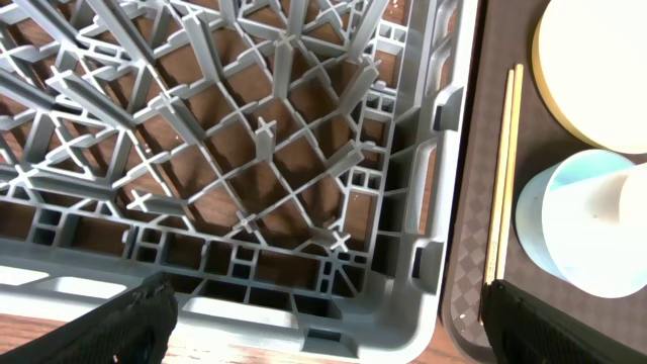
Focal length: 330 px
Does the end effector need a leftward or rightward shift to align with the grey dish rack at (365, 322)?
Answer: Right.
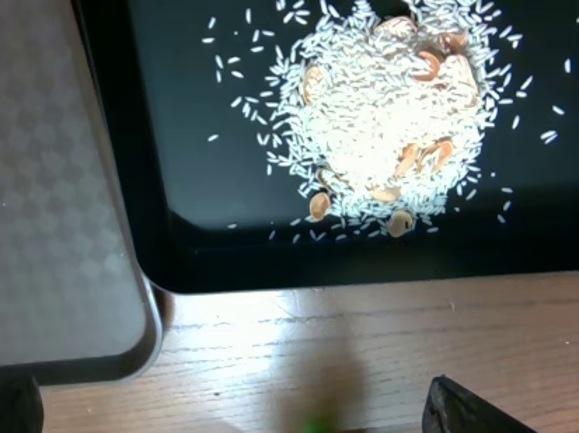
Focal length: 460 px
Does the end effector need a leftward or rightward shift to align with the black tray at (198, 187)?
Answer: Left.
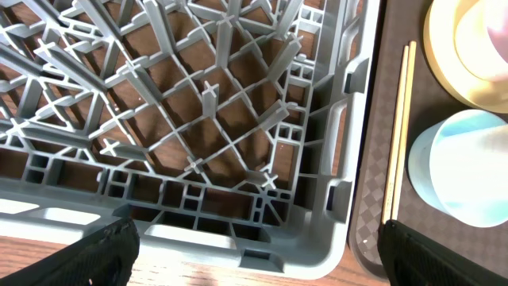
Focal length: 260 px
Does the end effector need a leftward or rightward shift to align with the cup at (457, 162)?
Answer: Right.
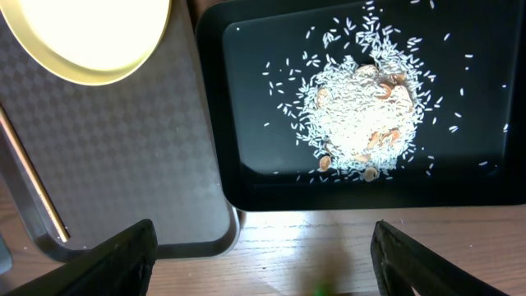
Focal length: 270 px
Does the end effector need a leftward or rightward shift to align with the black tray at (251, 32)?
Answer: Left.
